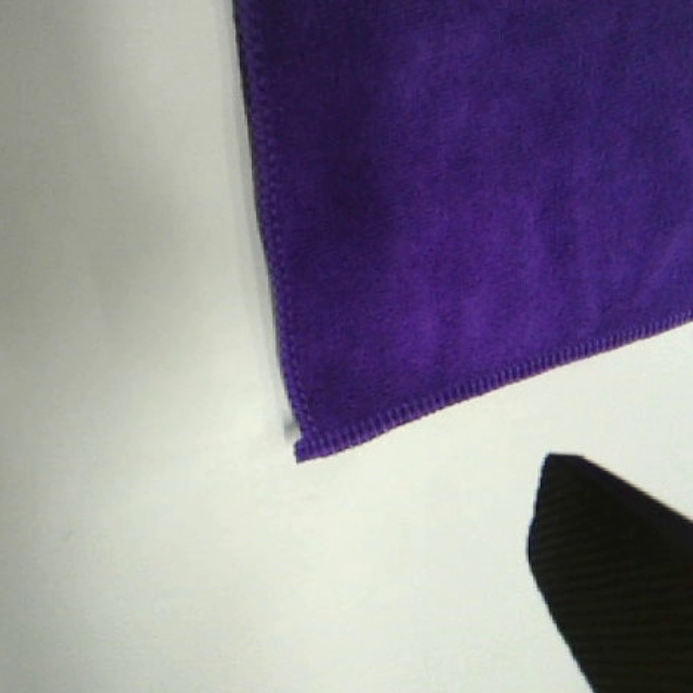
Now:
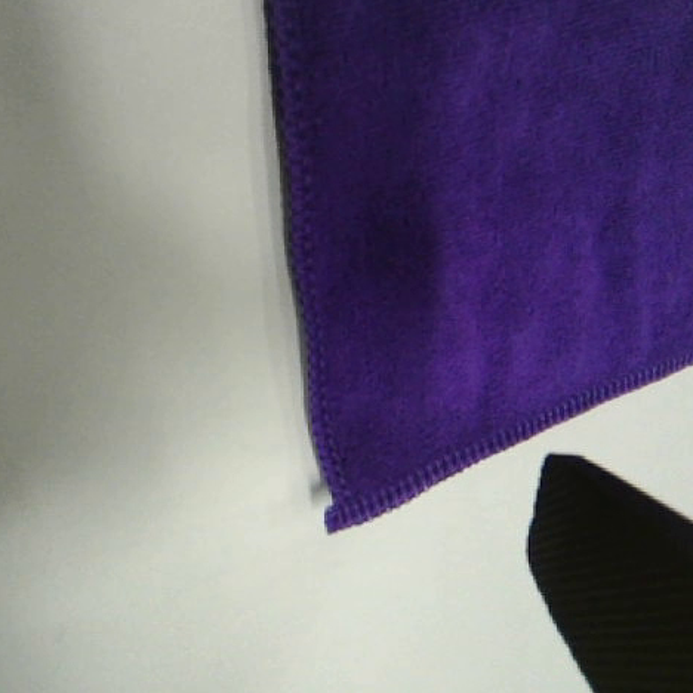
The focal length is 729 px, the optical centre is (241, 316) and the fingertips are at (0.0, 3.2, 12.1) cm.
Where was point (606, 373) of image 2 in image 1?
[557, 341]
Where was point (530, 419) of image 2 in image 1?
[484, 377]
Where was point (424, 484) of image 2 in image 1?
[384, 427]
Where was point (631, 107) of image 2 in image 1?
[564, 103]
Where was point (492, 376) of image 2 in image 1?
[446, 336]
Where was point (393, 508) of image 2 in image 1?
[355, 445]
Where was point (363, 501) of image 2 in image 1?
[328, 436]
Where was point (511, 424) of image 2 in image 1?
[465, 380]
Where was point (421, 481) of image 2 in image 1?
[381, 424]
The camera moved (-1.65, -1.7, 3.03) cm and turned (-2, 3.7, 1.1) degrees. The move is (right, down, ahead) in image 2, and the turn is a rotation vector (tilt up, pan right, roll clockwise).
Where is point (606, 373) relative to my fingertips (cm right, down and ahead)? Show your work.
In image 1: (557, 341)
Lens distortion: small
With the camera's turn undone = (557, 341) rotated by (2, -3.7, -1.1) degrees = (503, 310)
Parallax in x = 503 - 606 = -103 px
Pixels from centre = 503 - 241 = 262 px
Depth = (focal length * move right - pixels from centre * move ahead) / parallax = (729 * (-1.65) - 262 * 3.03) / (-103) = (-1202.85 - 793.86) / (-103) = -1996.71 / (-103) = 19.4 cm
Right of the camera = (x - centre x) * depth / focal length = (606 - 241) * 19.4 / 729 = 9.7 cm
Down from the camera = (y - centre y) * depth / focal length = (373 - 316) * 19.4 / 729 = 1.5 cm
From the fingertips = (right, down, depth) - fingertips = (9.7, 1.5, 19.4) - (0.0, 3.2, 12.1) = (9.7, -1.7, 7.3) cm
If I closed now, would that point be between the fingertips? no
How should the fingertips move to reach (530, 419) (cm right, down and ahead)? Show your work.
In image 1: (484, 377)
Lens distortion: small
With the camera's turn undone = (484, 377) rotated by (2, -3.7, -1.1) degrees = (433, 346)
Parallax in x = 433 - 530 = -97 px
Pixels from centre = 433 - 241 = 192 px
Depth = (focal length * move right - pixels from centre * move ahead) / parallax = (729 * (-1.65) - 192 * 3.03) / (-97) = (-1202.85 - 581.76) / (-97) = -1784.61 / (-97) = 18.4 cm
Right of the camera = (x - centre x) * depth / focal length = (530 - 241) * 18.4 / 729 = 7.3 cm
Down from the camera = (y - centre y) * depth / focal length = (419 - 316) * 18.4 / 729 = 2.6 cm
From the fingertips = (right, down, depth) - fingertips = (7.3, 2.6, 18.4) - (0.0, 3.2, 12.1) = (7.3, -0.6, 6.3) cm
If I closed now, would that point be between the fingertips? no
